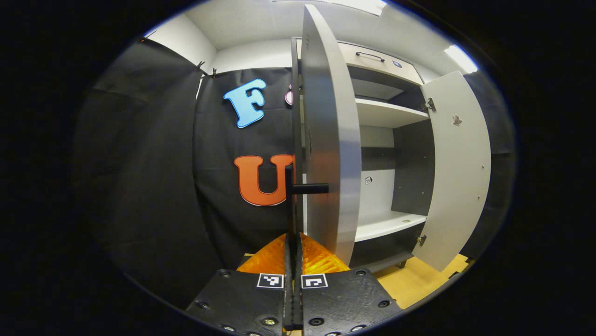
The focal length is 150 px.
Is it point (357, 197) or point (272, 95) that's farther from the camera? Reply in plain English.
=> For point (357, 197) versus point (272, 95), the deeper object is point (272, 95).
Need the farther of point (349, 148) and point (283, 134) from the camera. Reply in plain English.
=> Checking point (349, 148) against point (283, 134), the farther from the camera turns out to be point (283, 134).
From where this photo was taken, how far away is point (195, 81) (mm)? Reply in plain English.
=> Looking through the camera, point (195, 81) is about 570 mm away.
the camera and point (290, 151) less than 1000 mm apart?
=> yes
